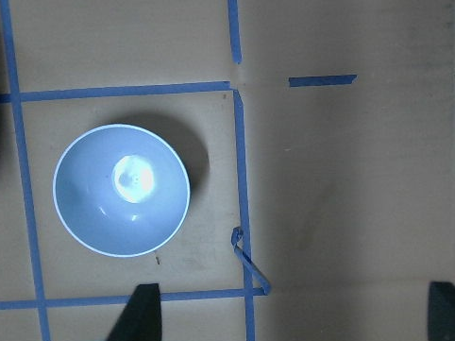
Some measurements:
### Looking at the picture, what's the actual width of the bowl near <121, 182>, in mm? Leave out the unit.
137

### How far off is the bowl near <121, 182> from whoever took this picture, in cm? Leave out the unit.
48.3

